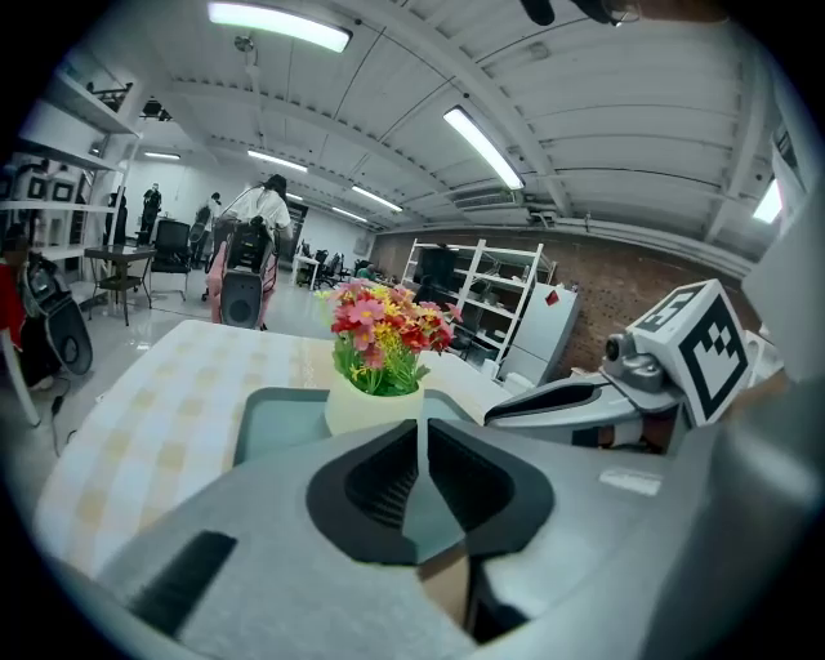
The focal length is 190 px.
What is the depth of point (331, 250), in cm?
524.6
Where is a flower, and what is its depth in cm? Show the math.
Location: (365, 312)
Endpoints: (348, 311), (383, 311)
Size in pixels = 383 - 348 = 35 px
Physical size ≈ 3.2 cm
Distance from the camera = focal length · physical size / size in pixels = 190 · 3.2 / 35 = 17.4 cm
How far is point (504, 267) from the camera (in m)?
3.211
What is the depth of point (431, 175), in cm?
288.4
